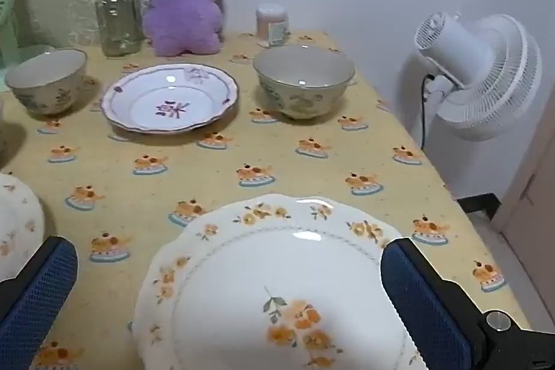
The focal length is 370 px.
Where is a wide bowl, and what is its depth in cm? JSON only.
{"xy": [289, 69], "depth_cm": 49.3}
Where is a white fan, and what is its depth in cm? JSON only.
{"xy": [489, 60], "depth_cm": 59.4}
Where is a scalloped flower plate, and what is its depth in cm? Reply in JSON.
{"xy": [272, 340], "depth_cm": 23.2}
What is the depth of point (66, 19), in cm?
69.7
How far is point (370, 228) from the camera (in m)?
0.282
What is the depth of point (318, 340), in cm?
22.9
